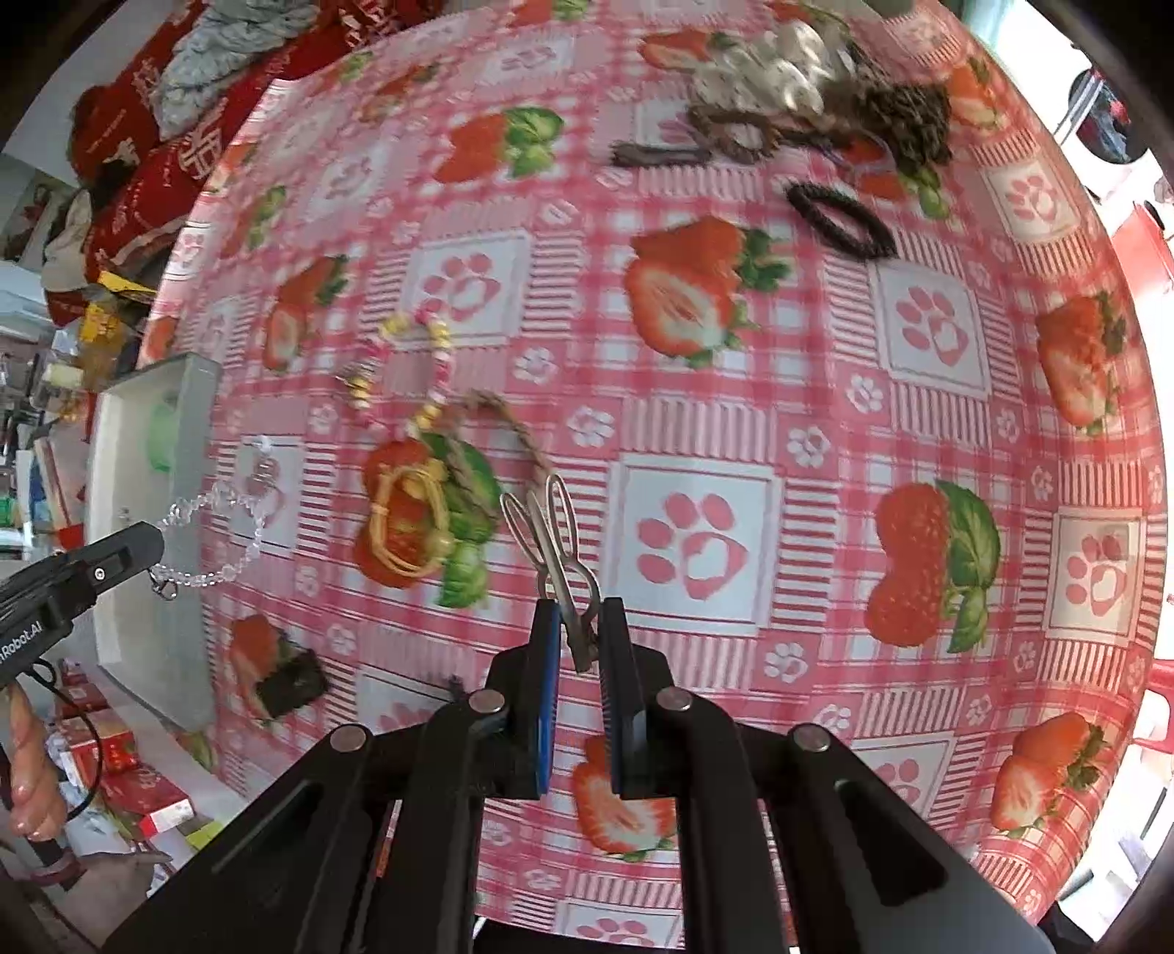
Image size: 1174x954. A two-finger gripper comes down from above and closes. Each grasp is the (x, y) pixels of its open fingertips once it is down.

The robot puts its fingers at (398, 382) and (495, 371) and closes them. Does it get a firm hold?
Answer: Yes

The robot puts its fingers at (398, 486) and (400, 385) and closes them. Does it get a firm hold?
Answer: No

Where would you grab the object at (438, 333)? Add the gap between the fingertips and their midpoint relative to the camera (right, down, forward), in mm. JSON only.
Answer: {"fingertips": [[420, 376], [472, 377]], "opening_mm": 31, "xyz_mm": [-66, -63, 215]}

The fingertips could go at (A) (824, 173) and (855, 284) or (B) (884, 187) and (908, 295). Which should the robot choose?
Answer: A

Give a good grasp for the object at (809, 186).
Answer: [[825, 181], [853, 272]]

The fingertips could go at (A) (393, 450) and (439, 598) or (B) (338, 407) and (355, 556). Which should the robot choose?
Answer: A

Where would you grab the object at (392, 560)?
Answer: [[409, 450], [445, 589]]

